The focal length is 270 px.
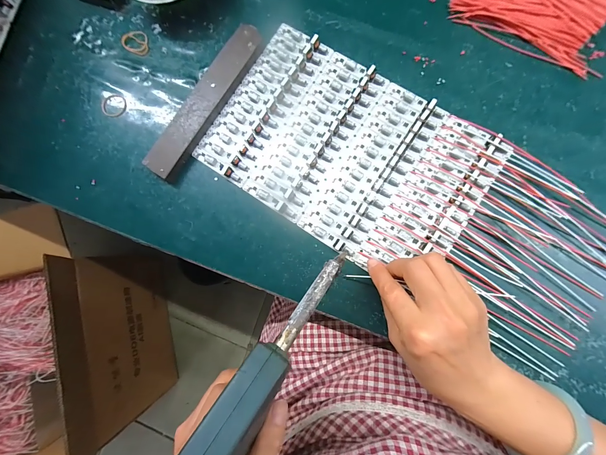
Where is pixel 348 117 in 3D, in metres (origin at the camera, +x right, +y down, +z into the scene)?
(0.051, -0.124, 0.301)

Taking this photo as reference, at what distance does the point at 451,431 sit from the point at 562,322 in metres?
0.15

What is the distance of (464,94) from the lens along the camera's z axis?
0.975ft

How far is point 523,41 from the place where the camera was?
298 millimetres

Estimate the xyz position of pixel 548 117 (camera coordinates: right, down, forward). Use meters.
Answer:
(0.265, -0.119, 0.289)

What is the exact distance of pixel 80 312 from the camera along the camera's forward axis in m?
0.65

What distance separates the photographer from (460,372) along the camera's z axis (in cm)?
20.0

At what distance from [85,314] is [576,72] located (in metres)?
1.00

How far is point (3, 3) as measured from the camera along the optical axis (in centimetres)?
32.7

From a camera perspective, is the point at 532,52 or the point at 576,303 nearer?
the point at 576,303

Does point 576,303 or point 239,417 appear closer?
point 239,417

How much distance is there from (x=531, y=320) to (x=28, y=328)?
1.04m

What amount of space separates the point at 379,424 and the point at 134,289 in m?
0.87

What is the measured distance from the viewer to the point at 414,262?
0.709 ft

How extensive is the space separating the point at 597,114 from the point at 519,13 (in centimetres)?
13.8

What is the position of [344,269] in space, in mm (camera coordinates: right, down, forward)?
(44, 45, 288)

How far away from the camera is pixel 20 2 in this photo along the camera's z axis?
340mm

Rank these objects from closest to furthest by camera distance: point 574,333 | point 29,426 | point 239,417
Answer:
point 239,417, point 574,333, point 29,426

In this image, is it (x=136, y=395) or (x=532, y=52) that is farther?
(x=136, y=395)

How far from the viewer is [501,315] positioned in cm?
26.6

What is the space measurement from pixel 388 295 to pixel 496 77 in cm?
27.4

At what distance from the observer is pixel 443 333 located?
189mm

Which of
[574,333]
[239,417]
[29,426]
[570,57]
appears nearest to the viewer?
[239,417]
